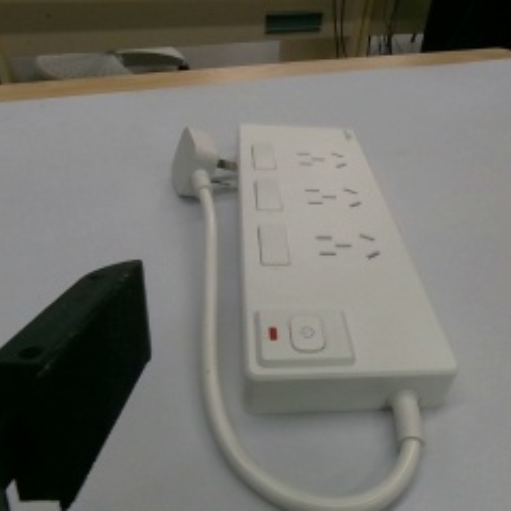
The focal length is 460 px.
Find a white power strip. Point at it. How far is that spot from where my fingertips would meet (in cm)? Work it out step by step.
Where the fingertips would meet: pixel (322, 286), depth ≈ 11.4 cm
White power strip: pixel (348, 345), depth ≈ 18.3 cm
Ahead = object depth − fingertip depth = 18.3 − 11.4 = 6.9 cm
Right of the fingertips ≈ 1.6 cm
Down from the fingertips ≈ 2.8 cm
Total distance = √(ahead² + right² + down²) = √(6.9² + 1.6² + 2.8²) = 7.6 cm
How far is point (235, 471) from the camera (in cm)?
16.5
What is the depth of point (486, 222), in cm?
30.6
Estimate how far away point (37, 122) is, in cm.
35.8
